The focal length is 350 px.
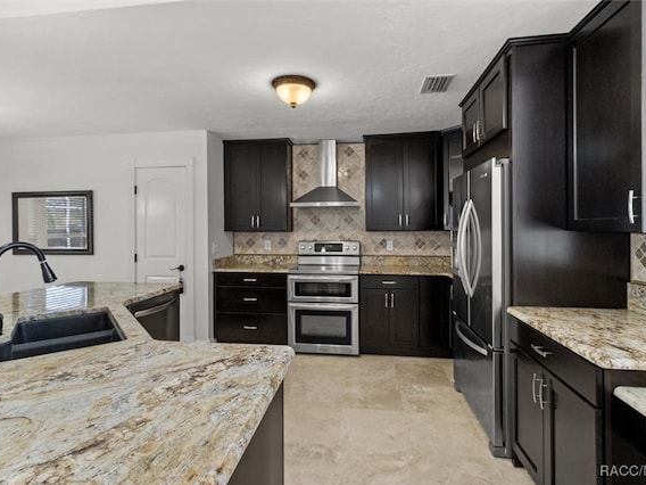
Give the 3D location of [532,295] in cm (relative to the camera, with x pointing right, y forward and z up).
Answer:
(117, 196, -30)

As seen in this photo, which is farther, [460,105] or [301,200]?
[301,200]

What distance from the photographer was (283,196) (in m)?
4.20

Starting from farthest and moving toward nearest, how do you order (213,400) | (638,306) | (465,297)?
(465,297), (638,306), (213,400)

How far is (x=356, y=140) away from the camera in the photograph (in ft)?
14.0

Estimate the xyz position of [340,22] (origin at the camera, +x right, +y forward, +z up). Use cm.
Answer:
(9, 185, 117)

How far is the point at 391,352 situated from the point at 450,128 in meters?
2.49

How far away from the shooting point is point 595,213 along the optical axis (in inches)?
67.4

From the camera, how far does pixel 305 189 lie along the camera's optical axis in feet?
14.8

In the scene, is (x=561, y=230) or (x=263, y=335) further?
(x=263, y=335)

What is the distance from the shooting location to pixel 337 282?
3.74 meters

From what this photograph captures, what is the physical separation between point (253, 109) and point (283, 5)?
60.0 inches

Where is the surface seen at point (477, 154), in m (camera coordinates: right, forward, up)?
(1.14, 2.59, 0.65)

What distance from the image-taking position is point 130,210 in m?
3.94

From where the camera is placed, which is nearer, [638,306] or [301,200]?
[638,306]

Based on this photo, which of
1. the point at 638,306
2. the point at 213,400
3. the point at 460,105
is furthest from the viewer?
the point at 460,105

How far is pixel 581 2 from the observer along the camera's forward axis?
168 centimetres

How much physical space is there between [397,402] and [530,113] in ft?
7.17

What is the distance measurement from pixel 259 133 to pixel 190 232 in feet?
4.45

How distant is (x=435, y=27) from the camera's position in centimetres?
190

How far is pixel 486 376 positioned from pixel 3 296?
3.06 m

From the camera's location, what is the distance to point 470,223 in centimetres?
232

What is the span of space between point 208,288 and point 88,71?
88.6 inches
